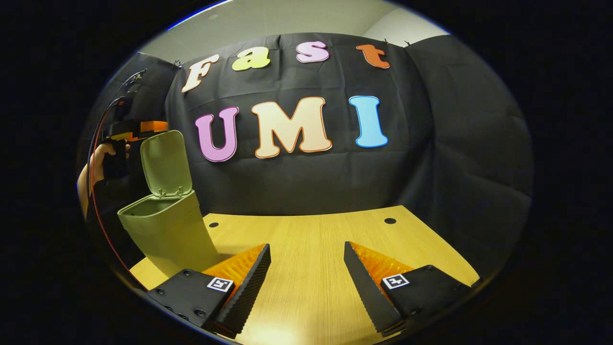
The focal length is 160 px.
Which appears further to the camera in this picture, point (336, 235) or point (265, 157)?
point (265, 157)

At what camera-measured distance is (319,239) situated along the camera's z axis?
0.523m

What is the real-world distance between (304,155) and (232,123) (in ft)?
1.358

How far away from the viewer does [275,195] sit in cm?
72.8

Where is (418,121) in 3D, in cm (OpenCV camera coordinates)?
(61.4, -34.1, 62.0)

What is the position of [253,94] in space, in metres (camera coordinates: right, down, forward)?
(-0.272, -0.475, 0.633)

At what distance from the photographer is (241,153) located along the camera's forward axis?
0.692 m

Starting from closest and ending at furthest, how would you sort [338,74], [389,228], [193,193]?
[193,193] → [389,228] → [338,74]

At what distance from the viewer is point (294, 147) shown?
681 mm

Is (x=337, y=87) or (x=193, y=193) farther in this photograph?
(x=337, y=87)

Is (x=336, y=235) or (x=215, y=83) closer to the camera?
(x=336, y=235)

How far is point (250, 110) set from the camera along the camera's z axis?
0.651 meters

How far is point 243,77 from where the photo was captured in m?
0.610

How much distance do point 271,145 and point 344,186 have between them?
404mm

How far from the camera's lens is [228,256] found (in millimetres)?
409

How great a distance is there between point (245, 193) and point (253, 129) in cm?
36.7

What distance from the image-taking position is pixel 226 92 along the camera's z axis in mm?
627

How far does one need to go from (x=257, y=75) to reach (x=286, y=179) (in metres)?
0.658

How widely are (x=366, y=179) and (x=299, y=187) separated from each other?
0.324 metres

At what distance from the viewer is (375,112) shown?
629mm

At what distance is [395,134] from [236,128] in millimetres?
795

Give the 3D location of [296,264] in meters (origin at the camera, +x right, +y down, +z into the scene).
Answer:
(-0.031, 0.305, 0.396)

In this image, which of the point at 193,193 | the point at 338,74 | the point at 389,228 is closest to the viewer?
the point at 193,193
